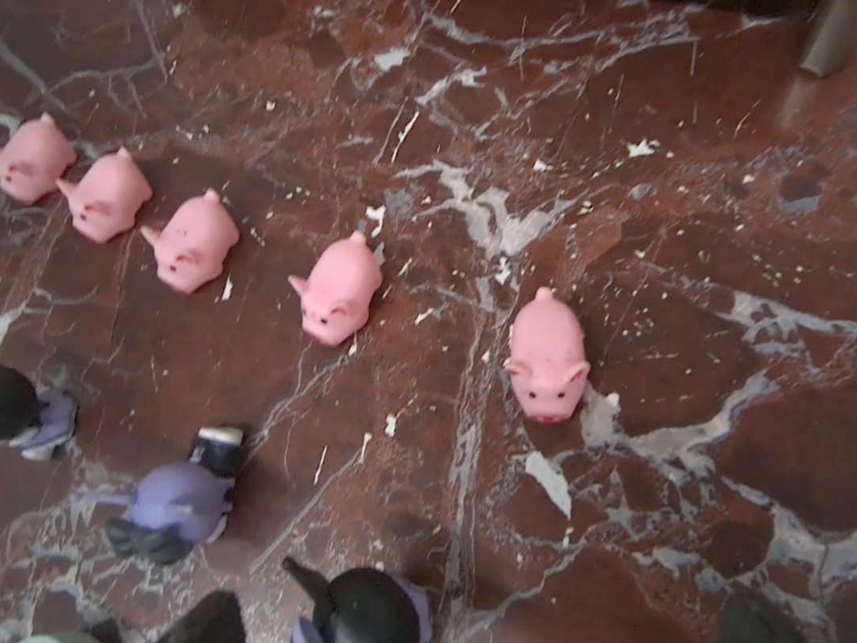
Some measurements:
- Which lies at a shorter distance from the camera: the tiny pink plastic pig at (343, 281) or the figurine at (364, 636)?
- The figurine, by the look of it.
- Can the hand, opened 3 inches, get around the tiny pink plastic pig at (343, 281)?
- Yes
